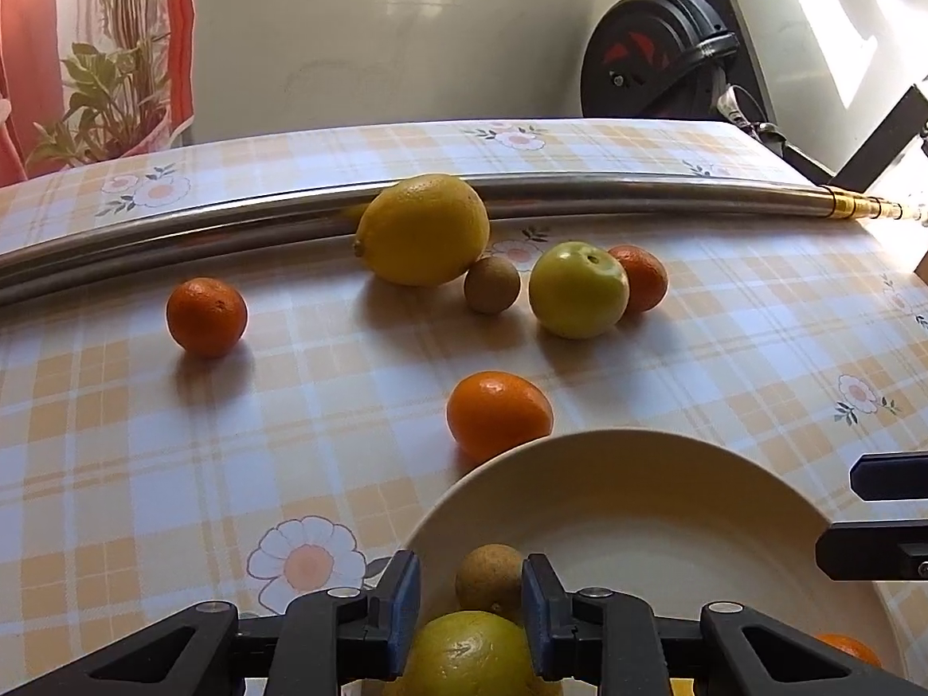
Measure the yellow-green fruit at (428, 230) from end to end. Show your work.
Real span ≈ 6.2 cm
Endpoints: (358, 230), (489, 230)
Apparent span = 489 − 358 = 131 px
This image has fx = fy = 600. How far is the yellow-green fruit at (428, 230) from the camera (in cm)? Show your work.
Distance = focal length × real span / apparent span = 600 × 6.2 / 131 = 28.4 cm
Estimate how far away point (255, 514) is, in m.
0.203
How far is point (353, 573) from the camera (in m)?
0.195
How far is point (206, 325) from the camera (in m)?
0.226
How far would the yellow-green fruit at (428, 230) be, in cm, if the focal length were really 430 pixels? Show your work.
Distance = focal length × real span / apparent span = 430 × 6.2 / 131 = 20.4 cm
